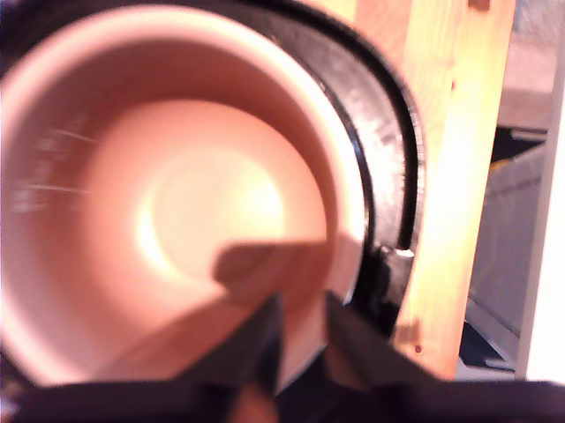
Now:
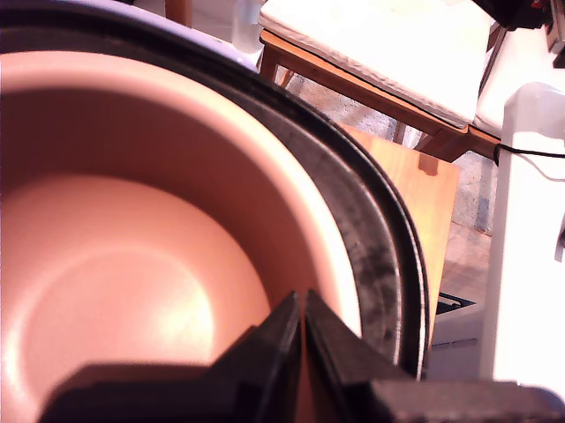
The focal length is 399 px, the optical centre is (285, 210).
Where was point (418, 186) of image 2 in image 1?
[468, 28]
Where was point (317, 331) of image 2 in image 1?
on the gripper
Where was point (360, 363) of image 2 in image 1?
on the gripper
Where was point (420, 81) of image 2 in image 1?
out of view
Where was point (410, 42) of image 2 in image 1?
out of view
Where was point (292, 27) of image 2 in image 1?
out of view
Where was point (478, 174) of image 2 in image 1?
out of view
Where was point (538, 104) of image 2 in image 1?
out of view
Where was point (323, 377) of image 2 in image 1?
on the gripper
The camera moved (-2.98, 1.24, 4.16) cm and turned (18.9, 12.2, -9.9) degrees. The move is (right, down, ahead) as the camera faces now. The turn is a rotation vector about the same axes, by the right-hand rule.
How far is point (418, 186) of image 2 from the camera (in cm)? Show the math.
In image 1: (468, 28)
Lens distortion: small
Corrected for the turn = (468, 28) rotated by (-18.9, -12.2, 9.9) degrees = (377, 199)
Disparity in x = 377 - 418 = -41 px
Pixels from centre = 377 - 285 = 92 px
Depth = (focal length * move right - pixels from centre * move ahead) / disparity = (399 * (-2.98) - 92 * 4.16) / (-41) = (-1189.02 - 382.72) / (-41) = -1571.74 / (-41) = 38.3 cm
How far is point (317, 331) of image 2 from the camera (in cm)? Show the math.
In image 1: it moves with the camera, so can't triangulate
Depth ~ 10.1 cm
